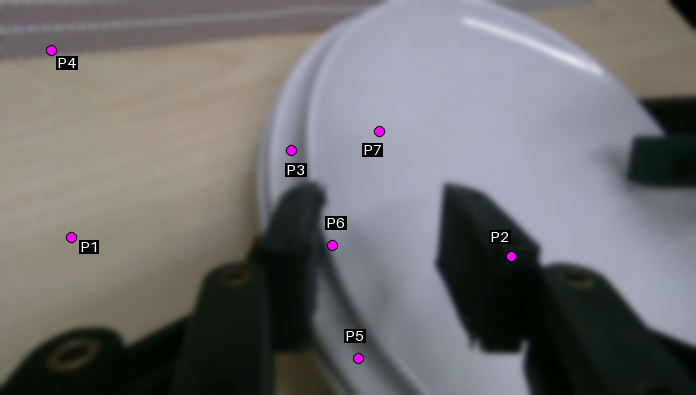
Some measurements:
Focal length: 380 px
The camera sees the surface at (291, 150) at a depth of 11 cm.
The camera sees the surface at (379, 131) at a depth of 15 cm.
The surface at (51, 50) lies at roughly 13 cm from the camera.
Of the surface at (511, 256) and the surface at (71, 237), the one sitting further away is the surface at (71, 237).
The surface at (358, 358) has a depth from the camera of 9 cm.
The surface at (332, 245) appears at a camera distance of 10 cm.
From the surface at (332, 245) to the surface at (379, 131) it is 7 cm.
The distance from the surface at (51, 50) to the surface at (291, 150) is 9 cm.
